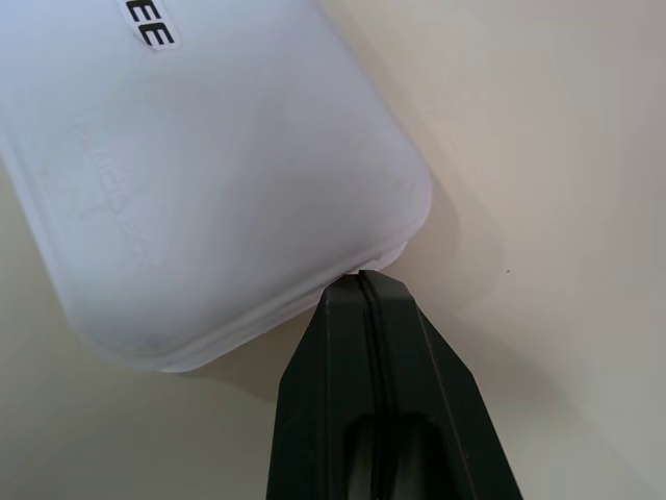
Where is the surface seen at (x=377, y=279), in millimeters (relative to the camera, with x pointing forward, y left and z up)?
(79, -10, -6)

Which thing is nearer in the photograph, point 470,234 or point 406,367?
point 406,367

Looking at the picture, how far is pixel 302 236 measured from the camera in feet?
0.280

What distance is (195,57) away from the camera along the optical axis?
9.7cm

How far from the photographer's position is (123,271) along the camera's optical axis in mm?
79

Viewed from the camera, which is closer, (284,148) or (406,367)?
(406,367)

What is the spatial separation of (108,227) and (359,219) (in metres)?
0.051

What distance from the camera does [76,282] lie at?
0.259ft

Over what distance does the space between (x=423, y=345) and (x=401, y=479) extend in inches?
0.80

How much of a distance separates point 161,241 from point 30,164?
0.112ft

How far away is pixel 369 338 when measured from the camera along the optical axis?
0.222 feet

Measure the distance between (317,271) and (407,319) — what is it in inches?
0.89

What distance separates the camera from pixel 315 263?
0.278 feet

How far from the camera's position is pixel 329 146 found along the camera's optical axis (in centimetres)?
9.4

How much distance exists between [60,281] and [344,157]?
0.211ft

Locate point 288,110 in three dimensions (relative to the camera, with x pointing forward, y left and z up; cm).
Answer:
(9.7, 0.9, 3.3)

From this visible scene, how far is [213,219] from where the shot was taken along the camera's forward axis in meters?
0.084

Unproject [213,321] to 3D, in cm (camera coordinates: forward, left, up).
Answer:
(7.9, 2.2, -1.4)

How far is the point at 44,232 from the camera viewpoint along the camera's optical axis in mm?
83

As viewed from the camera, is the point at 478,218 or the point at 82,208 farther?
the point at 478,218

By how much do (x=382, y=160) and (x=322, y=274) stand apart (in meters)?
0.031
